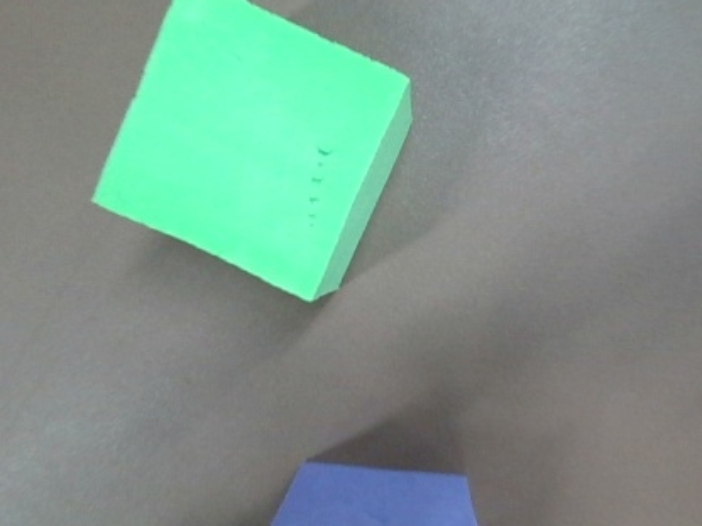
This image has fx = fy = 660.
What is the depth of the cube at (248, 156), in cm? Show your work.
Real size ≈ 5.9 cm
Opposite edges: (205, 250), (306, 30)
Size in the image = √((306 - 205)² + (250 - 30)²) = 242 px
Distance from the camera = focal length · real size / size in the image = 660 · 5.9 / 242 = 16.1 cm
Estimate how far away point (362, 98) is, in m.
0.160
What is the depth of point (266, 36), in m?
0.158
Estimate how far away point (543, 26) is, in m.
0.216
